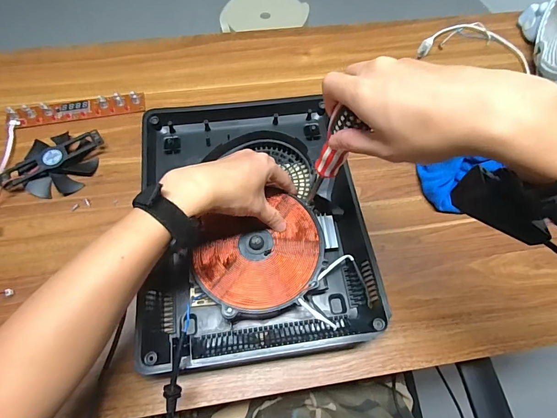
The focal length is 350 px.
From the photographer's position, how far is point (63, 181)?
0.490m

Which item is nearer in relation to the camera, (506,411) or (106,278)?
(106,278)

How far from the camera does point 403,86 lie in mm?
231

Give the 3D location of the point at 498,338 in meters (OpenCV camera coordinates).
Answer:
(0.272, 0.160, 0.430)

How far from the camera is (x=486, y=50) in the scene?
652 millimetres

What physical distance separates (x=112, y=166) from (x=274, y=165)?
273mm

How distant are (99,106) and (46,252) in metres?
0.241

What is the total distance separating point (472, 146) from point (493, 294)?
1.054ft

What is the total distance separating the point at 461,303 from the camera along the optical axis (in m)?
0.446

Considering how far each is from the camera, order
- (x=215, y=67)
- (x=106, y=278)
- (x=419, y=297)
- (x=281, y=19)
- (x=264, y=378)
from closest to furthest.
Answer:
(x=106, y=278) → (x=264, y=378) → (x=419, y=297) → (x=215, y=67) → (x=281, y=19)

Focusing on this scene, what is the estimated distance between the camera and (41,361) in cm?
24.1

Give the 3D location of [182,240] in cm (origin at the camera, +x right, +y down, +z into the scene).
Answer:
(-8.7, 2.8, 31.4)

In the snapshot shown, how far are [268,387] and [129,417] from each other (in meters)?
0.157

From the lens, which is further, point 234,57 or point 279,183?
point 234,57

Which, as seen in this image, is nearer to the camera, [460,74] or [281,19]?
[460,74]

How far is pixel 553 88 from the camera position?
0.203m

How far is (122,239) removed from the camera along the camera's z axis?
0.939 feet

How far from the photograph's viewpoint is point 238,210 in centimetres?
35.9

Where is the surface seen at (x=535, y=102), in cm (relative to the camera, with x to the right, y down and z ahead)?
(14.5, -6.0, 19.7)

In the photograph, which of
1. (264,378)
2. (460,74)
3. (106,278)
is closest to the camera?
(460,74)

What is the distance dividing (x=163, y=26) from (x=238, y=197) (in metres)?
2.023

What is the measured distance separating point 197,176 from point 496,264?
41.1 cm

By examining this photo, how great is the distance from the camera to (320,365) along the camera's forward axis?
41.0cm
